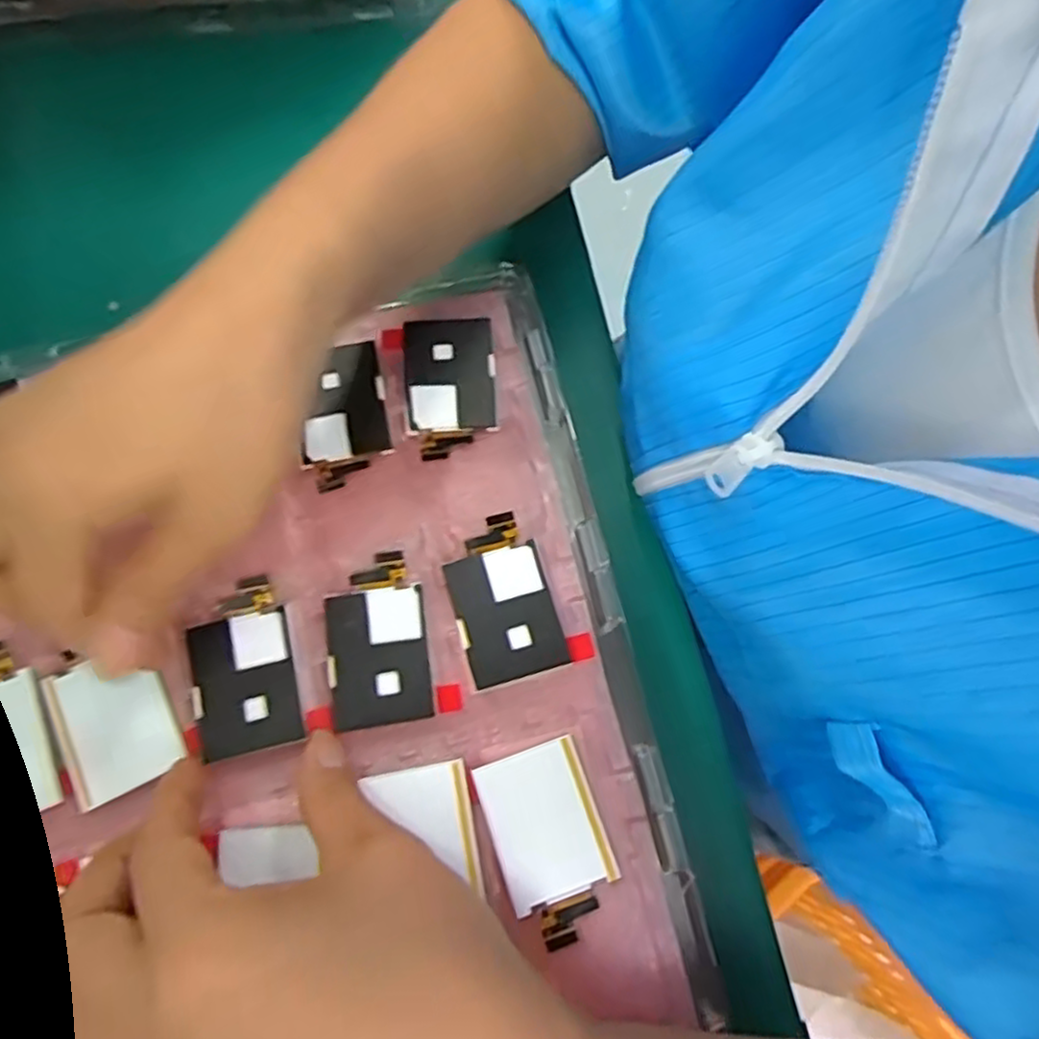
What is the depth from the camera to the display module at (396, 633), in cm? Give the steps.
Opposite edges: (389, 551), (389, 725)
Physical size parallel to the image plane ~ 6.0 cm
Size in the image = 725 - 551 = 174 px
Focal length ~ 720 px
Depth = focal length * physical size / size in the image = 720 * 6.0 / 174 = 24.8 cm
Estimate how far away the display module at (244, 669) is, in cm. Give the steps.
Opposite edges: (238, 583), (266, 749)
Physical size parallel to the image plane ~ 5.7 cm
Size in the image = sqrt((266 - 238)**2 + (749 - 583)**2) = 168 px
Depth = focal length * physical size / size in the image = 720 * 5.7 / 168 = 24.4 cm
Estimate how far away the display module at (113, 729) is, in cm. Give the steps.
Opposite edges: (82, 662), (127, 794)
Physical size parallel to the image plane ~ 4.6 cm
Size in the image = sqrt((127 - 82)**2 + (794 - 662)**2) = 139 px
Depth = focal length * physical size / size in the image = 720 * 4.6 / 139 = 23.8 cm
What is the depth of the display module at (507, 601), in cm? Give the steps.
Opposite edges: (489, 516), (537, 673)
Physical size parallel to the image plane ~ 5.8 cm
Size in the image = sqrt((537 - 489)**2 + (673 - 516)**2) = 164 px
Depth = focal length * physical size / size in the image = 720 * 5.8 / 164 = 25.5 cm
